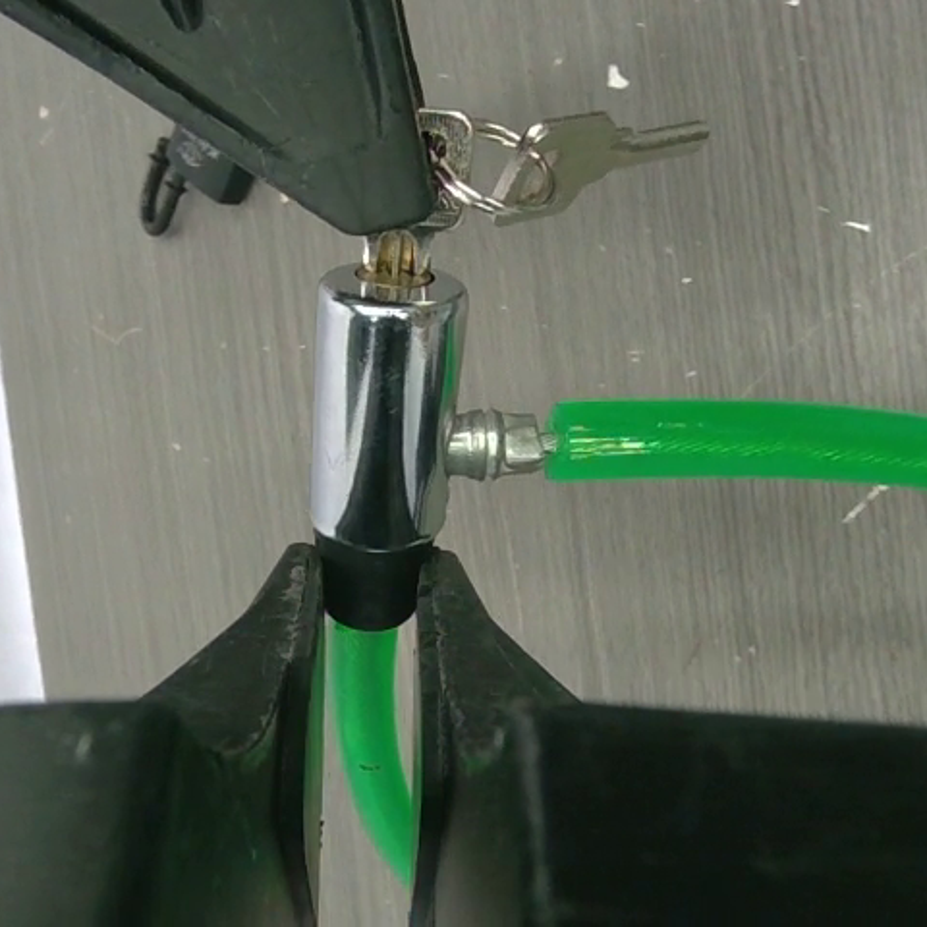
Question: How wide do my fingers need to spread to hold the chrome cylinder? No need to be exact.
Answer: That'd be about 2 centimetres.

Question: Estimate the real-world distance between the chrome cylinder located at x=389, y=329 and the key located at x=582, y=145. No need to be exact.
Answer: I get 4 centimetres.

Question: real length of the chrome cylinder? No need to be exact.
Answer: It's 4 centimetres long.

